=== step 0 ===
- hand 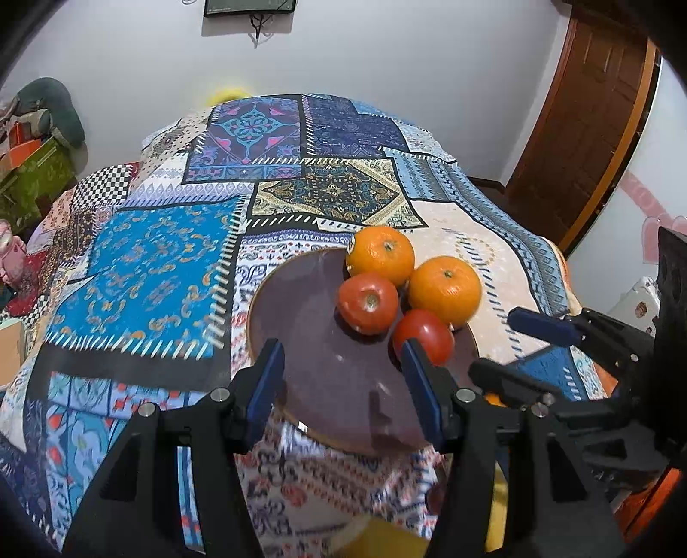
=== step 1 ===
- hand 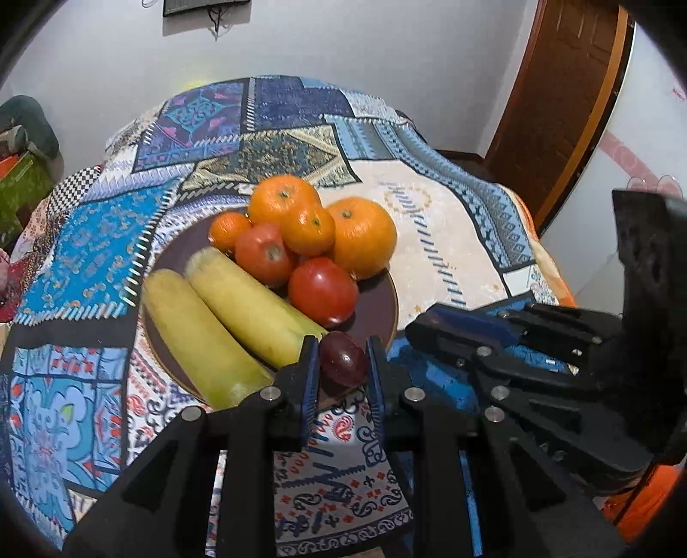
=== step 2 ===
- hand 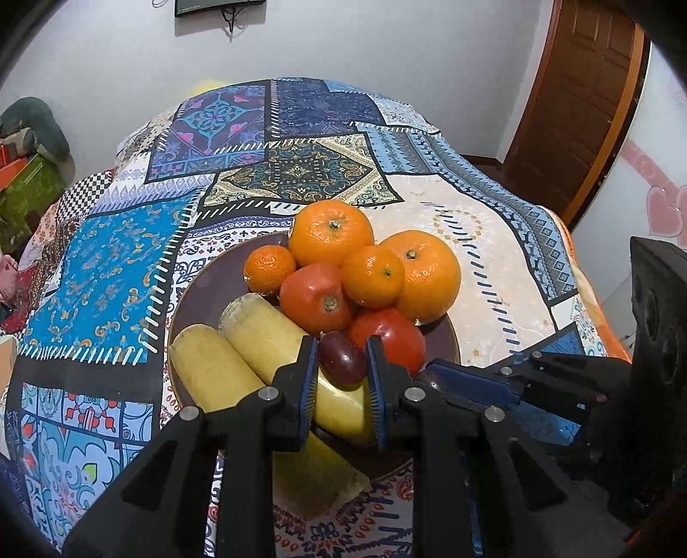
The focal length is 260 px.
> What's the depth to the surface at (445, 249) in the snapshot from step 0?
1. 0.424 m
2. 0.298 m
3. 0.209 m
2
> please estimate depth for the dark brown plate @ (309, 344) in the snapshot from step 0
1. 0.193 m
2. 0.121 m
1
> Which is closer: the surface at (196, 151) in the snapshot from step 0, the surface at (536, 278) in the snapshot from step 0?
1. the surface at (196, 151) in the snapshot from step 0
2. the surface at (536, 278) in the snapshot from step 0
2
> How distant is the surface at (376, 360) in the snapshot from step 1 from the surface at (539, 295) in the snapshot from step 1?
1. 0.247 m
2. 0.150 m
1
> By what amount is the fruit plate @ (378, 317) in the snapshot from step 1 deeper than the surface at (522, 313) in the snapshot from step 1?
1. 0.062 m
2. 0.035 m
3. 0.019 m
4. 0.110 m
1
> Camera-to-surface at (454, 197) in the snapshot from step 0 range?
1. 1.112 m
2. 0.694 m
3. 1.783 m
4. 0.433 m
4
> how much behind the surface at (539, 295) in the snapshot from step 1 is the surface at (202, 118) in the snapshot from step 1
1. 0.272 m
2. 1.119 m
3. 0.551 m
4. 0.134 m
4
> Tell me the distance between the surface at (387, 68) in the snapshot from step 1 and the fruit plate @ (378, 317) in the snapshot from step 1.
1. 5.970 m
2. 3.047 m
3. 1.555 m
3
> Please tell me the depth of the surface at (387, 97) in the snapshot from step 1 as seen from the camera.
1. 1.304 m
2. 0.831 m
1
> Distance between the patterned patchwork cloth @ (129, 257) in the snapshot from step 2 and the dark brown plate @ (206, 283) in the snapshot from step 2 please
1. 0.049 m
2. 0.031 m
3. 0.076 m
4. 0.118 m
4
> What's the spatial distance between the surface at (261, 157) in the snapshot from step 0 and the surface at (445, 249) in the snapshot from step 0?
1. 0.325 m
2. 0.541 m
1
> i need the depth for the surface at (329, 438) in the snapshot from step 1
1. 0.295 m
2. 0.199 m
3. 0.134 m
3
